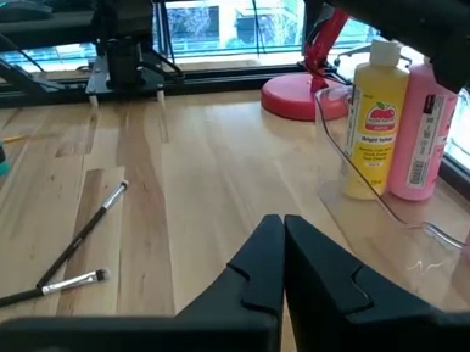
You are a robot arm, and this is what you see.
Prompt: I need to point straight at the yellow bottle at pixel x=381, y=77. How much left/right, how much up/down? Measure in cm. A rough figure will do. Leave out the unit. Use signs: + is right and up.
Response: (11, 0)

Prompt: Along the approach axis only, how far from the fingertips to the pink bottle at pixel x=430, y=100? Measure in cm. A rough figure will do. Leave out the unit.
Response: 26

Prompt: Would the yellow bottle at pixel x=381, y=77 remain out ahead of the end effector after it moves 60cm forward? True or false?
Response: False.

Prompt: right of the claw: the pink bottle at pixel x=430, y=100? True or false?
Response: True.

